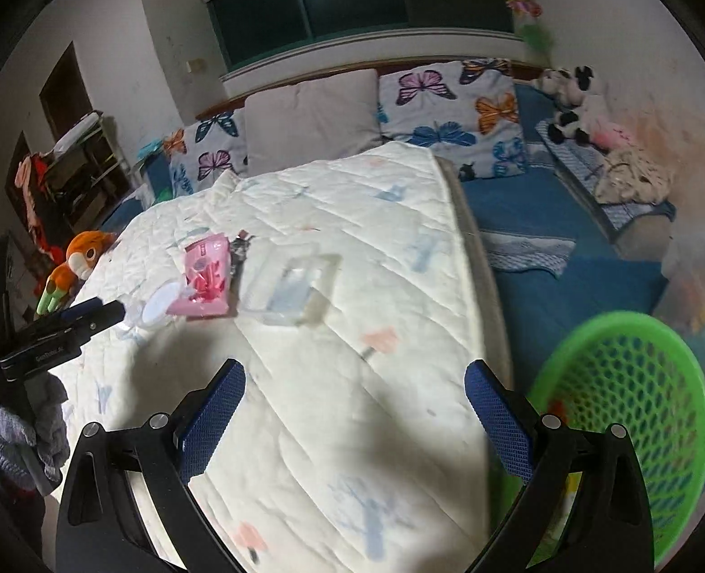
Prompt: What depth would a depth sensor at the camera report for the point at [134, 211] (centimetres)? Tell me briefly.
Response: 129.4 centimeters from the camera.

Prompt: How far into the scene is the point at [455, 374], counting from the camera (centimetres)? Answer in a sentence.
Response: The point at [455, 374] sits about 18.1 centimeters away.

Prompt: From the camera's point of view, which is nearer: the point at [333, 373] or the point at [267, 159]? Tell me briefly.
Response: Going with the point at [333, 373].

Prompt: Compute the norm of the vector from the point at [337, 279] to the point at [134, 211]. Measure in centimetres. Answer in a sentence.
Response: That's roughly 175.4 centimeters.

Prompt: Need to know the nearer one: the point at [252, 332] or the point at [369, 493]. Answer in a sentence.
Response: That's the point at [369, 493].

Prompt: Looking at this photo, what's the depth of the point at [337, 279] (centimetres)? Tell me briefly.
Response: 26.8 centimeters.

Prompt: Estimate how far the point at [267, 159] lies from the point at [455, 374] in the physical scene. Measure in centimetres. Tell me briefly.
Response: Roughly 111.7 centimeters.

